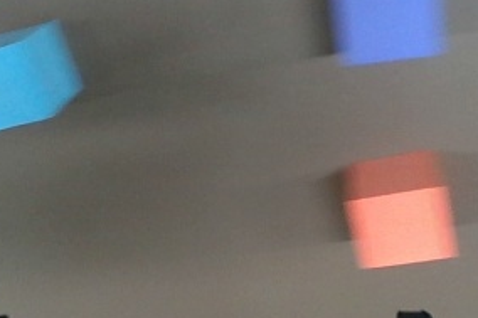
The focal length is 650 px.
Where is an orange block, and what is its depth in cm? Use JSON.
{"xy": [399, 211], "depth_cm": 46.9}
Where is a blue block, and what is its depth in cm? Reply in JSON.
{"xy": [14, 79], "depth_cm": 45.8}
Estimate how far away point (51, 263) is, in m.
0.597
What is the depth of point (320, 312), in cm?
58.3
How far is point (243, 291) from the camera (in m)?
0.585
